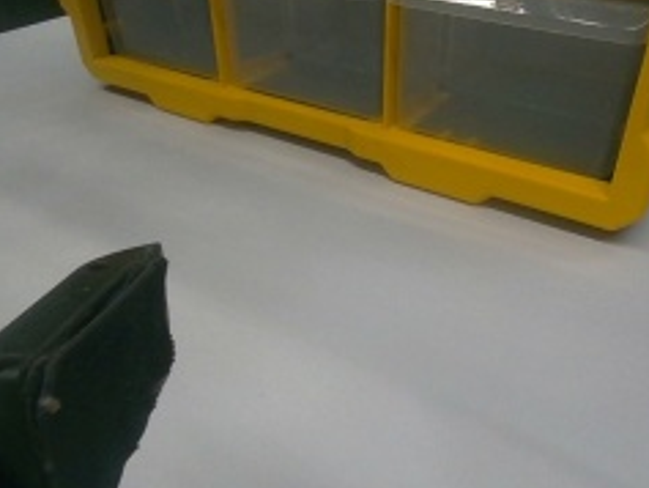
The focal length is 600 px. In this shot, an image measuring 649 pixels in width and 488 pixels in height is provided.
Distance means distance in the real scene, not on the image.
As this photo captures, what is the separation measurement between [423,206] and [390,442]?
0.144 meters

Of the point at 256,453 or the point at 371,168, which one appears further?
the point at 371,168

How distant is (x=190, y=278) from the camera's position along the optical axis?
0.872 feet

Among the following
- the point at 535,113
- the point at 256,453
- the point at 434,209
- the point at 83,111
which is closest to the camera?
the point at 256,453

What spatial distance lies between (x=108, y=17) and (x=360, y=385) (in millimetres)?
345

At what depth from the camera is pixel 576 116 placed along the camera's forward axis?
262mm

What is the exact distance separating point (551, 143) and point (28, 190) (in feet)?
0.910

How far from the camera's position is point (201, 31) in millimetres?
377

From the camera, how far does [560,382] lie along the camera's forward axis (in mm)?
207

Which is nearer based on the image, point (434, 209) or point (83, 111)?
point (434, 209)

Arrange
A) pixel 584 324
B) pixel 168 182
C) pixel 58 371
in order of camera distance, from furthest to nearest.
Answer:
pixel 168 182
pixel 584 324
pixel 58 371

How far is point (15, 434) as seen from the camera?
0.065 metres

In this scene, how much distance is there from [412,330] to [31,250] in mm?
184

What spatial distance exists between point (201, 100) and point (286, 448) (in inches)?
10.38

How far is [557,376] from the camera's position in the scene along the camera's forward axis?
0.208 m

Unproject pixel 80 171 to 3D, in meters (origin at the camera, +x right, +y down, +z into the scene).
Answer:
(-0.140, -0.042, 0.351)

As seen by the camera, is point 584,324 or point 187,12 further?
point 187,12

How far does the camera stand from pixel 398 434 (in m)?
0.193

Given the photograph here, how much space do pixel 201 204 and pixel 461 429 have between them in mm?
183

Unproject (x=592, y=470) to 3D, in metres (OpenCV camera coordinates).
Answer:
(0.083, 0.069, 0.178)

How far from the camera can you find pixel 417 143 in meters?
0.310

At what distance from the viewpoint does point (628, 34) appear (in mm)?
225

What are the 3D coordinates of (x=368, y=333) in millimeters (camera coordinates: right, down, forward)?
(17, 35, 233)
